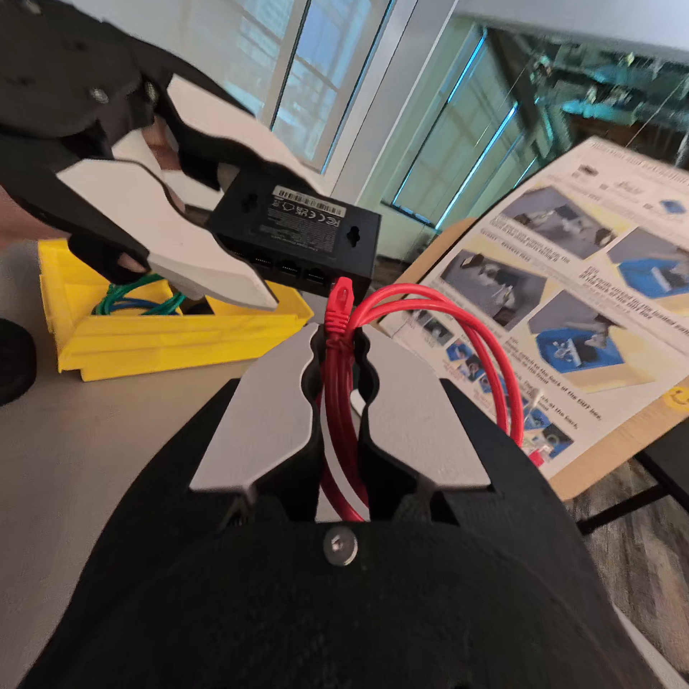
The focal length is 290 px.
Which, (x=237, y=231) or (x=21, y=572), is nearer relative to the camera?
(x=237, y=231)

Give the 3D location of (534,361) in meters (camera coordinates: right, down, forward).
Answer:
(0.230, 0.021, 0.350)

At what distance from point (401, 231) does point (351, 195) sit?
5.614 feet

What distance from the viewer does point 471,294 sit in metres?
0.40

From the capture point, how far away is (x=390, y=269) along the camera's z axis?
4.64 metres

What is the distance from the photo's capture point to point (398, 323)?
435mm

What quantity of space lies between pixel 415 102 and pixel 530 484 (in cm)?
388.8

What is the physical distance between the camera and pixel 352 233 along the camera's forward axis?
15.9 cm

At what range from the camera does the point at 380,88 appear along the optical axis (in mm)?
2880

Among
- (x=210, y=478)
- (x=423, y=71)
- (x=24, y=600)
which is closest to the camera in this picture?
(x=210, y=478)

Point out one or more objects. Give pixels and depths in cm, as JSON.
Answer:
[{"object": "small yellow smiley sign", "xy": [676, 399], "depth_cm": 28.9}]

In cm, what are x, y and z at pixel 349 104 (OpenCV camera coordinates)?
(4.9, -241.2, 291.0)

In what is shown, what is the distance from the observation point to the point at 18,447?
0.25 m

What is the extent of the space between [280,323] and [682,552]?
11.376 feet

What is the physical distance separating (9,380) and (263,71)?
308.3 centimetres

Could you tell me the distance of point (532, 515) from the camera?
5.8 cm

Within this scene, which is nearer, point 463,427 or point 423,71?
point 463,427

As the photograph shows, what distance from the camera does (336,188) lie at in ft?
11.06
